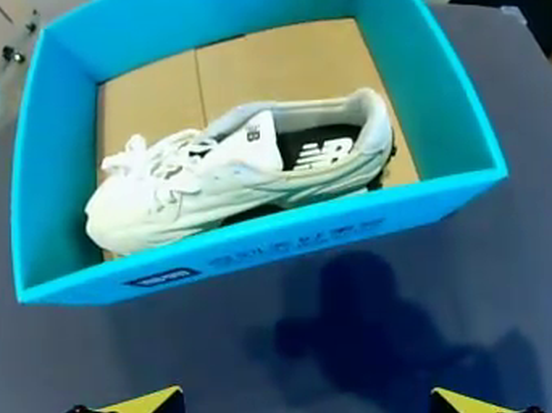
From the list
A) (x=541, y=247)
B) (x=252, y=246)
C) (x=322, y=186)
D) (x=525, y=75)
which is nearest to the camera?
(x=252, y=246)

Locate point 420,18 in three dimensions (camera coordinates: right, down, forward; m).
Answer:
(0.118, -0.172, 0.248)

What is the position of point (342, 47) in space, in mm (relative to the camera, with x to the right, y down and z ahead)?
(78, -205, 393)

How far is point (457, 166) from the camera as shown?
0.844ft

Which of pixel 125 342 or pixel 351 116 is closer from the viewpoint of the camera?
pixel 351 116

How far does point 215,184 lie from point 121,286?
0.110 metres

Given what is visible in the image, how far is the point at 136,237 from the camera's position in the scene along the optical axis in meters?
0.279

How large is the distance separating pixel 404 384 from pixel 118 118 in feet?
1.473

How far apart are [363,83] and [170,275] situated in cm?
29.8

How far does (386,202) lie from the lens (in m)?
0.198

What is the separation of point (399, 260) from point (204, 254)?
20.1cm

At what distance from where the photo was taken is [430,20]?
23.8cm

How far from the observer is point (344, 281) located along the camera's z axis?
319mm

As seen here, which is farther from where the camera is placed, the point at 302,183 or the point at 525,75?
the point at 525,75

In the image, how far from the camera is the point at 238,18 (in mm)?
377

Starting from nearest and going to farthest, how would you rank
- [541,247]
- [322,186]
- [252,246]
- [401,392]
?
[252,246] → [322,186] → [401,392] → [541,247]

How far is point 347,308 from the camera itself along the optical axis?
0.312 metres

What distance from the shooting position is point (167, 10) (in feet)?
1.090

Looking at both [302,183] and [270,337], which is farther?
[270,337]

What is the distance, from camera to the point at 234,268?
12.36 inches

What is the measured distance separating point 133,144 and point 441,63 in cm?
26.2

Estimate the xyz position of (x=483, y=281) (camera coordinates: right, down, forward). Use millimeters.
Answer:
(220, 72, 307)

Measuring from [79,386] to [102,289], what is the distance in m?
0.183
